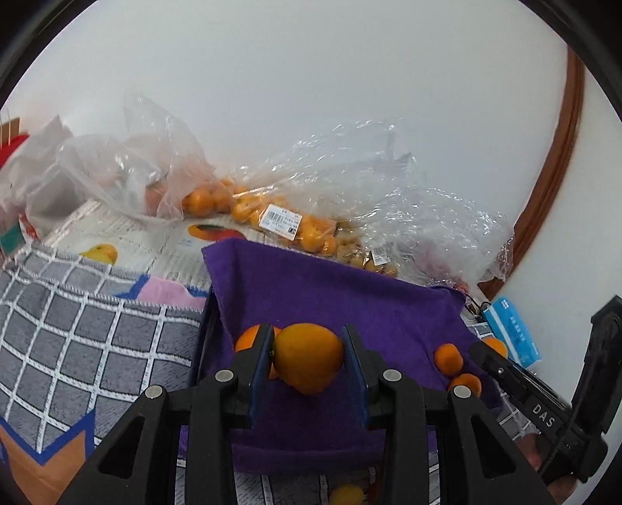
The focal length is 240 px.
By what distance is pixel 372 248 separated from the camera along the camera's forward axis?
1.161 ft

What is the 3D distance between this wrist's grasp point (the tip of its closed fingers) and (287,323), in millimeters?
99

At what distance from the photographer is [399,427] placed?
52mm

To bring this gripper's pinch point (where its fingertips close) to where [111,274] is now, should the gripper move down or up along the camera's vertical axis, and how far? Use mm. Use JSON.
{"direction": "up", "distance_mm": 30}

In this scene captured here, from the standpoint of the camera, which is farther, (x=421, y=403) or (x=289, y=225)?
(x=289, y=225)

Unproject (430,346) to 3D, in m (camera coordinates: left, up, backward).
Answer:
(-0.160, -0.099, -0.268)

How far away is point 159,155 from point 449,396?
27.3 centimetres

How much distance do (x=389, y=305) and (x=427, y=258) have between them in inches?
4.83

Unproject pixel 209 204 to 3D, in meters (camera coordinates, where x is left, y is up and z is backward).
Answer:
(0.143, 0.096, -0.322)

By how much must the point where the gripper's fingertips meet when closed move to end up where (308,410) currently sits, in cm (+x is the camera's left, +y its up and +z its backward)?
(-0.2, -7.4, -3.2)

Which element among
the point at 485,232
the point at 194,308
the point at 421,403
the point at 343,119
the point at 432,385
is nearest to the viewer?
the point at 421,403

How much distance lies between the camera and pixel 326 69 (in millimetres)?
285

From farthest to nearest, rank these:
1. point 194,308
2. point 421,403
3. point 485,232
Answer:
point 485,232 > point 194,308 > point 421,403

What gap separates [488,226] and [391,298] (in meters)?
0.171

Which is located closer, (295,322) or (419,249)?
(295,322)

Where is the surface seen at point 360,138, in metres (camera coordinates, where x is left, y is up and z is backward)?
(-0.075, 0.184, -0.292)

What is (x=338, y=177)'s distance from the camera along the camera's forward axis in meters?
0.345

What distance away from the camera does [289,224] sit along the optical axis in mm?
334

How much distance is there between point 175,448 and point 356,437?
0.150m

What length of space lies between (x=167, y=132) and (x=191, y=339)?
0.637 feet

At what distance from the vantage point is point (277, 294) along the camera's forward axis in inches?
9.87

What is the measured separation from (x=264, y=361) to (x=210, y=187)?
1.043 feet

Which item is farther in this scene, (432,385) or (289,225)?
(289,225)

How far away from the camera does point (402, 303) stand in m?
0.312

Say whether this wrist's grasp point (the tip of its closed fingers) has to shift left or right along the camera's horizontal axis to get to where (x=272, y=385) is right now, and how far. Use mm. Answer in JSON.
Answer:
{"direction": "left", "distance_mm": 27}

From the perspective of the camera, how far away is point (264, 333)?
0.106 metres

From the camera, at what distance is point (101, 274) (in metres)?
0.175
